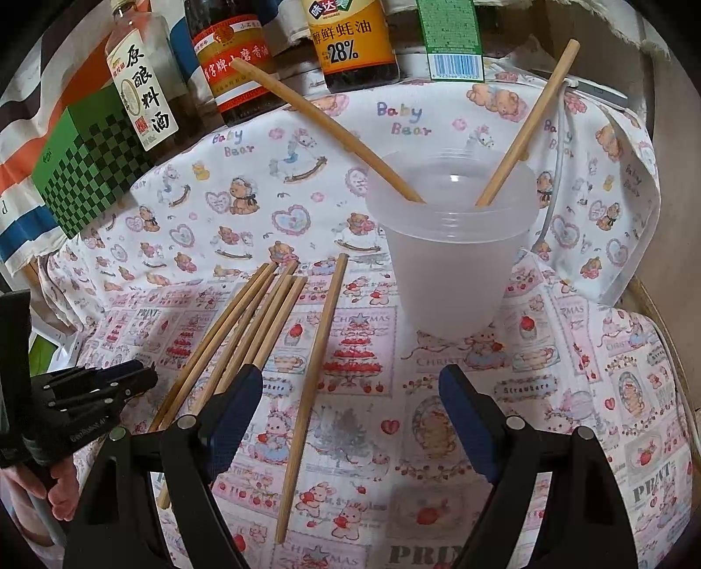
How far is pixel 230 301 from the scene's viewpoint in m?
0.26

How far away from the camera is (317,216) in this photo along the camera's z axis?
0.23 metres

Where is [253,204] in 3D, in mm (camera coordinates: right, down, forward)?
(-87, -81, 220)

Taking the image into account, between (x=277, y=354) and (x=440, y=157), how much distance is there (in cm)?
18.9

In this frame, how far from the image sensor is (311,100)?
160mm

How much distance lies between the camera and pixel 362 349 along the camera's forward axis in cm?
18.6

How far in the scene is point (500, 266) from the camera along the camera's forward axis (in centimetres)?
11.7

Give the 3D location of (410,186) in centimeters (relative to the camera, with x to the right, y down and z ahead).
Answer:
(3.5, -6.4, 14.6)

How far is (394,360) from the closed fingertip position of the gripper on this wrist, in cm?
5.3

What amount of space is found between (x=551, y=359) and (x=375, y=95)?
8.40 inches

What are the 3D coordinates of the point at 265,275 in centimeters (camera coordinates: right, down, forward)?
(-8.5, -1.9, 26.1)

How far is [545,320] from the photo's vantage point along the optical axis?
0.510 ft

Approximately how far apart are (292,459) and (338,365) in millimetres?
72

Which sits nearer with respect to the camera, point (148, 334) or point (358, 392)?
point (358, 392)

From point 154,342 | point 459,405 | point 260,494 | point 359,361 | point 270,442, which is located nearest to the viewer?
point 459,405

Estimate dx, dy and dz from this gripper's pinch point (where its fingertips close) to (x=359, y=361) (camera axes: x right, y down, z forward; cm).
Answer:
(0.5, 0.9, 5.0)

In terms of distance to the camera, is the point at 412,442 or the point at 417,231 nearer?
the point at 417,231

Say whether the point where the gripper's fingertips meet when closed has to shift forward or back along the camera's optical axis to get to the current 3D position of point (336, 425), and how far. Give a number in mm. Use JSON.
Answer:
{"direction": "forward", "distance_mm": 21}

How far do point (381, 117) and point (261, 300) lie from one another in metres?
0.19

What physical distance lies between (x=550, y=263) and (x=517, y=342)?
0.435 ft

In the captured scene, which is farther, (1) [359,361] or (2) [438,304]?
(1) [359,361]

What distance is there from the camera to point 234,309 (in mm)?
236

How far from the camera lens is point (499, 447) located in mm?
61

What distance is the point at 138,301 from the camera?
30.8 centimetres

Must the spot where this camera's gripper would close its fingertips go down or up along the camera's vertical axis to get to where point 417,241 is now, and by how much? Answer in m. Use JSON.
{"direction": "up", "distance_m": 0.059}

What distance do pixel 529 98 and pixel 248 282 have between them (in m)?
0.30

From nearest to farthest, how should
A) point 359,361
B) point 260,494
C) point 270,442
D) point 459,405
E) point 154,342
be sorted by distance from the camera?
1. point 459,405
2. point 260,494
3. point 270,442
4. point 359,361
5. point 154,342
